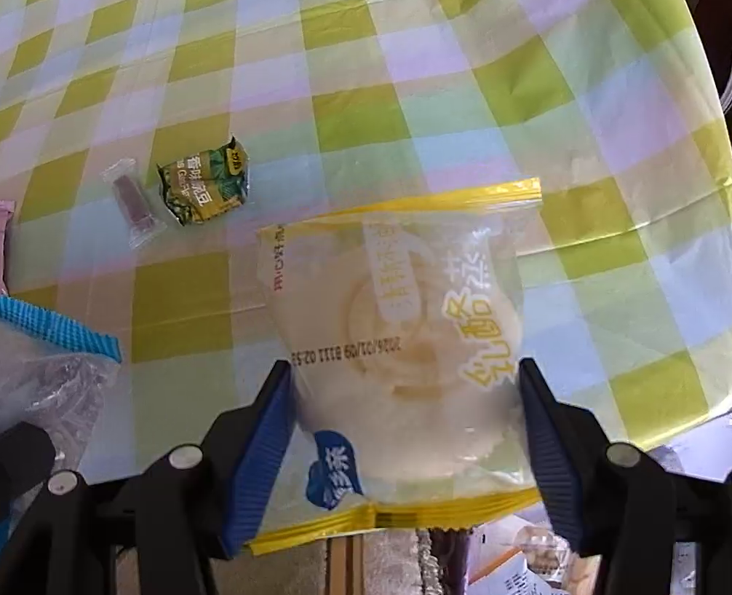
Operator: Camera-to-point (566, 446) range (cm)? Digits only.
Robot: 8.0
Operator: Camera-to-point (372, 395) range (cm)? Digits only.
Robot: 10.4
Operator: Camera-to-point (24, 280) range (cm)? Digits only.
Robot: 22.4
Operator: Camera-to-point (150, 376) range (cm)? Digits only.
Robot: 19.9
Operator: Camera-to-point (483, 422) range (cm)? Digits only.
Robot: 10.2
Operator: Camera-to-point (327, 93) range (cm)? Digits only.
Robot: 27.9
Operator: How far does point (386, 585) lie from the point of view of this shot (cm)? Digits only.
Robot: 16.3
